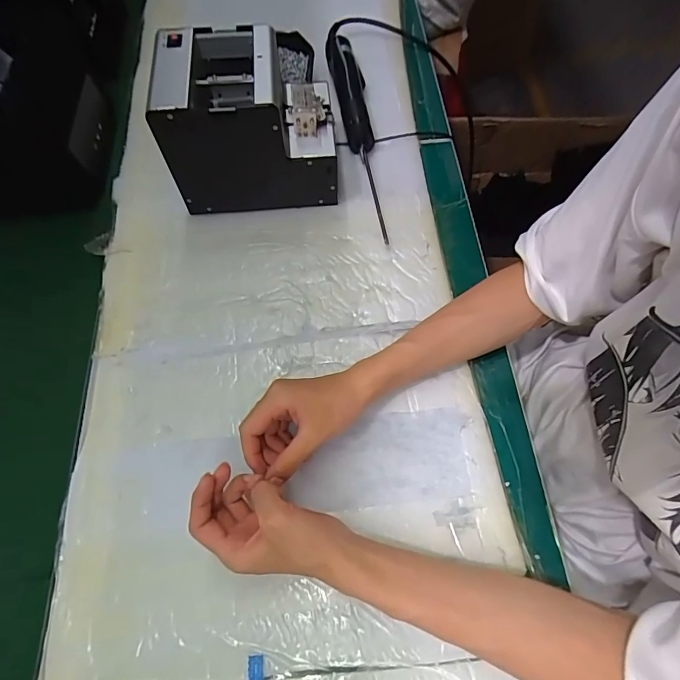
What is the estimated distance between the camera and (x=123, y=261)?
0.507m

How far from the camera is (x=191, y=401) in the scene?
436mm

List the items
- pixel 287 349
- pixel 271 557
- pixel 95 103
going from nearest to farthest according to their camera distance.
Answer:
pixel 271 557
pixel 287 349
pixel 95 103

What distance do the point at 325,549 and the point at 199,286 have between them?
31.5cm

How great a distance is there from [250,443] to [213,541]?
77 mm

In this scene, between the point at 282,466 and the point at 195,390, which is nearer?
the point at 282,466

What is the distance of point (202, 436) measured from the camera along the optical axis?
42.1 cm

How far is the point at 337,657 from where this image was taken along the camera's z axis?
338 mm

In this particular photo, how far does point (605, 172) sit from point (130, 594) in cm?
51.1

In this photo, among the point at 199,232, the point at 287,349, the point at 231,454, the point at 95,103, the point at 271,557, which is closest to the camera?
the point at 271,557

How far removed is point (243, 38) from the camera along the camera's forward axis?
1.510 feet

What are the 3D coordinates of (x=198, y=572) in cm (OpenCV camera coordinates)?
(-12.1, 20.0, 37.2)

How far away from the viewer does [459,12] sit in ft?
3.711

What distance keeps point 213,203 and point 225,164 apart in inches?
2.45

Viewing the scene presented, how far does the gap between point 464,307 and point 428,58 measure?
1.596ft

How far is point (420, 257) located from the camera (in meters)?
0.504

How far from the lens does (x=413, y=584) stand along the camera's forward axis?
31.4 centimetres

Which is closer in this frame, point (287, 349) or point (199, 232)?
point (287, 349)

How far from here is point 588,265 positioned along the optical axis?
1.182 feet

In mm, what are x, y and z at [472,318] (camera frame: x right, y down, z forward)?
(126, -20, 410)

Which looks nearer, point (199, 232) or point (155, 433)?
point (155, 433)

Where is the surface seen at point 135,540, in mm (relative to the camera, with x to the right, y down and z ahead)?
(-180, 176, 382)

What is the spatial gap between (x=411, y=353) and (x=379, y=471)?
11.4 cm
